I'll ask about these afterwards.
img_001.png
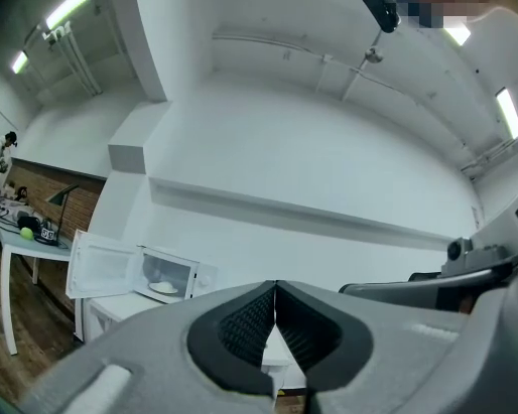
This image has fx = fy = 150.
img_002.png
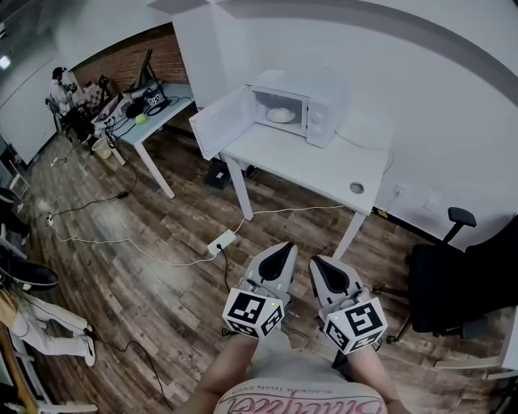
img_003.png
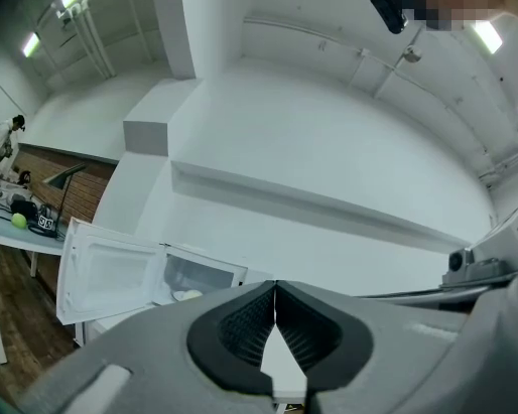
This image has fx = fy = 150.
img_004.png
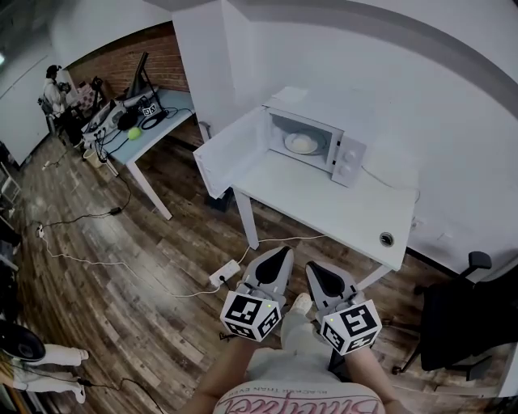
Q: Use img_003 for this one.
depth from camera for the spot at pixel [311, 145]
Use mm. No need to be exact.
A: 987 millimeters from the camera.
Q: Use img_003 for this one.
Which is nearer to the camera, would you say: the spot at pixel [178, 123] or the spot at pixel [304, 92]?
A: The spot at pixel [178, 123] is the nearer one.
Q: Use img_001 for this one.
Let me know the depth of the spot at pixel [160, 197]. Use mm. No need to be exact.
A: About 1166 millimeters from the camera.
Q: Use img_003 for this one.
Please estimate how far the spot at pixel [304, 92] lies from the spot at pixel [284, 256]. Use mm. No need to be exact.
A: They're about 1451 millimeters apart.
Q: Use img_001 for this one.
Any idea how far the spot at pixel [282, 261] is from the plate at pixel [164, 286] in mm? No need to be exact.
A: I'd say 753 millimeters.
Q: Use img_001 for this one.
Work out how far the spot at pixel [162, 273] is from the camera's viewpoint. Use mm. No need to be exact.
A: Estimated at 836 millimeters.
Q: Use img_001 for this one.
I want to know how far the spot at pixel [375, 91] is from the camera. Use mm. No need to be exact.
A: Somewhere near 1311 millimeters.
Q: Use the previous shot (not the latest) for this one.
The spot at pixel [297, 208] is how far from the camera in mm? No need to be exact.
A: It's about 996 millimeters away.
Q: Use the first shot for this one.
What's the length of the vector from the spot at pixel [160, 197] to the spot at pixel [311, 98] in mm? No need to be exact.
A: That's roughly 1881 millimeters.
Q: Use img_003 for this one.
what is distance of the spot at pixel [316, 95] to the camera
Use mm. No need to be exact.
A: 1216 millimeters or so.
